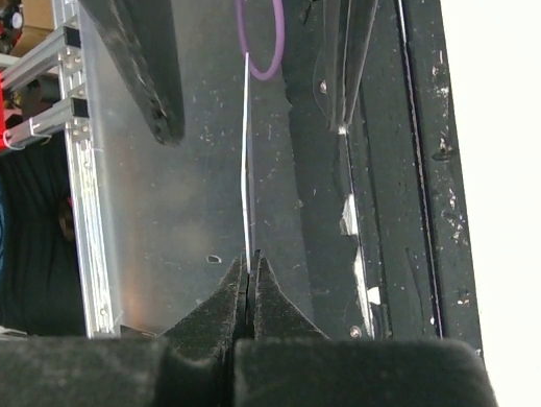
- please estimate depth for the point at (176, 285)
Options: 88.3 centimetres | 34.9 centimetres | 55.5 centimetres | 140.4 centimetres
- 55.5 centimetres
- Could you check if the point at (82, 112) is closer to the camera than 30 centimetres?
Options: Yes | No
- No
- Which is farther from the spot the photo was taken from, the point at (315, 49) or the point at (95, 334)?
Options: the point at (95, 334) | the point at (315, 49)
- the point at (95, 334)
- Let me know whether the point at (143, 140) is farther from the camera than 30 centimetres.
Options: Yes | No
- Yes
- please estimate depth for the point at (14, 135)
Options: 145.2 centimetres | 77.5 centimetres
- 77.5 centimetres
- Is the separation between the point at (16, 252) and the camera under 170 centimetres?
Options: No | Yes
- Yes
